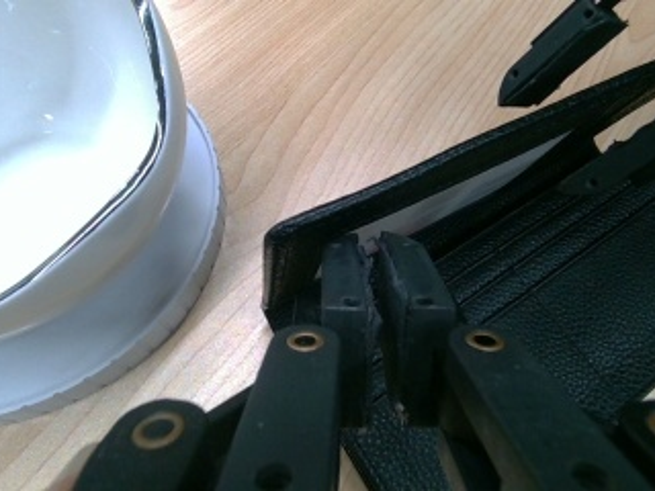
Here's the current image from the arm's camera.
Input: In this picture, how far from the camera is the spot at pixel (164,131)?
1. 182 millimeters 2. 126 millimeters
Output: 2
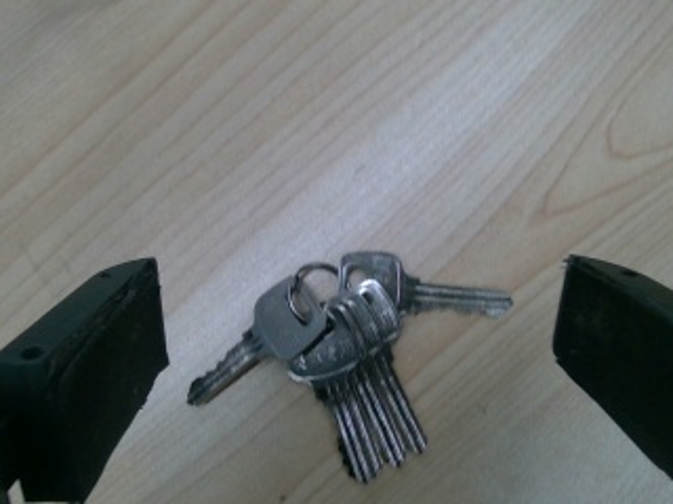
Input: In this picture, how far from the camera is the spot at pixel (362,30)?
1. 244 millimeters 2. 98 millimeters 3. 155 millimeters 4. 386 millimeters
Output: 3
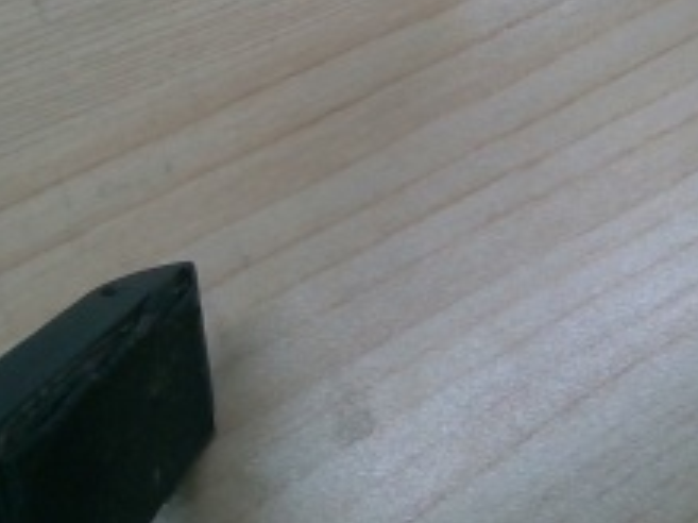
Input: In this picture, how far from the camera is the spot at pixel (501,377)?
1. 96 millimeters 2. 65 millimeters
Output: 1
